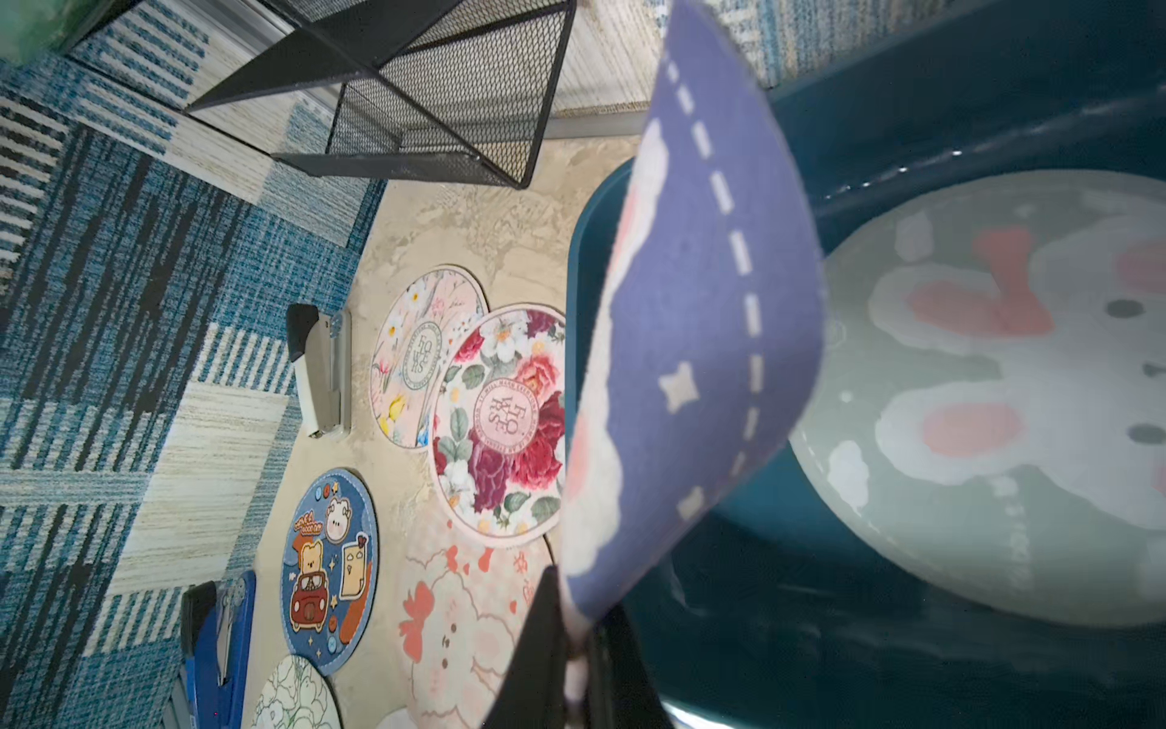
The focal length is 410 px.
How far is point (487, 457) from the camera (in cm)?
33.7
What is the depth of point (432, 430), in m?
0.378
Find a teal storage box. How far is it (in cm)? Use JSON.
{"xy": [946, 94], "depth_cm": 18.3}
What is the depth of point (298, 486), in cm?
50.1
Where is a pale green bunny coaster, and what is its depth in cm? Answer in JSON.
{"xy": [1009, 410], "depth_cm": 17.2}
